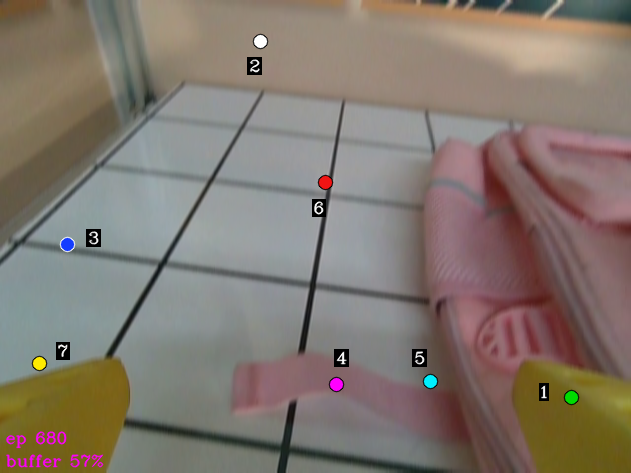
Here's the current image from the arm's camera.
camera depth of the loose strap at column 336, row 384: 199 millimeters
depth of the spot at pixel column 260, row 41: 443 millimeters
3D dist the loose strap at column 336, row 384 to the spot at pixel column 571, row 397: 136 millimeters
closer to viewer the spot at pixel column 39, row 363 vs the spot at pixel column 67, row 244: the spot at pixel column 39, row 363
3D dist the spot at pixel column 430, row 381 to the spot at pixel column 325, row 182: 189 millimeters
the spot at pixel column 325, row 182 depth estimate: 338 millimeters
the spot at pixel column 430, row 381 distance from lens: 205 millimeters
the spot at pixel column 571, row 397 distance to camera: 77 millimeters
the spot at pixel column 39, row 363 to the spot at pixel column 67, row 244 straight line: 91 millimeters
